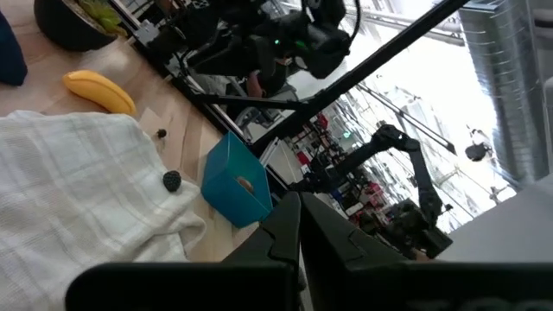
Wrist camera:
Is the small potted plant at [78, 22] or the small dark berry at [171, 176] located farther from the gripper's fingertips?
The small potted plant
In the photo, do the fingertips sit to the right or to the left of the banana?
Right
On the screen, to get to the banana, which vertical direction does the small dark berry need to take?
Up
